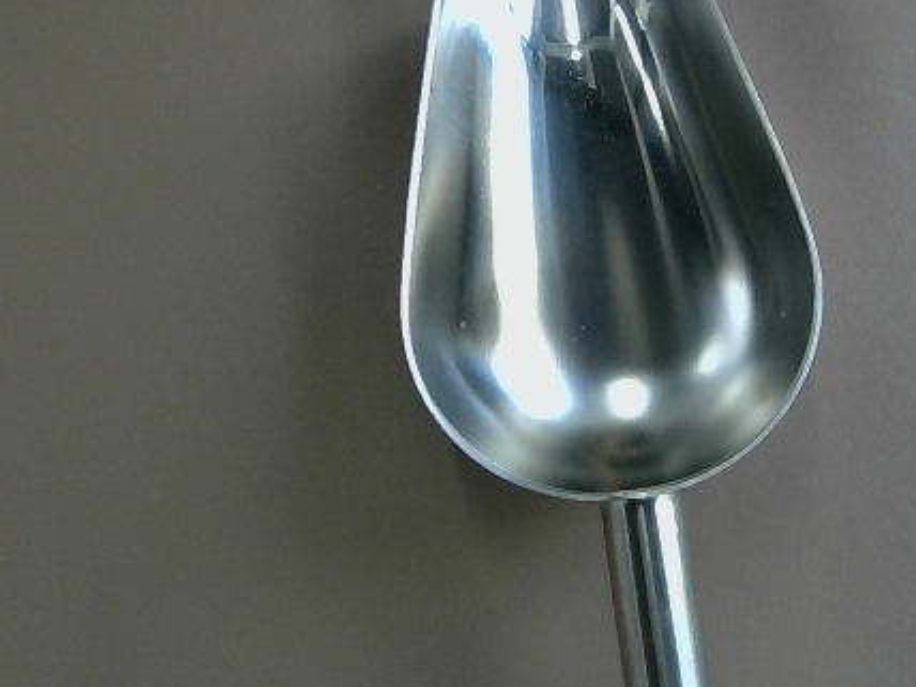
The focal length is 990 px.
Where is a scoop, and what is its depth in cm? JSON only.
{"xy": [611, 292], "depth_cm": 24.1}
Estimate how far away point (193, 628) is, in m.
0.26
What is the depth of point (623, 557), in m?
0.22
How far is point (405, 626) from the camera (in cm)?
25.9
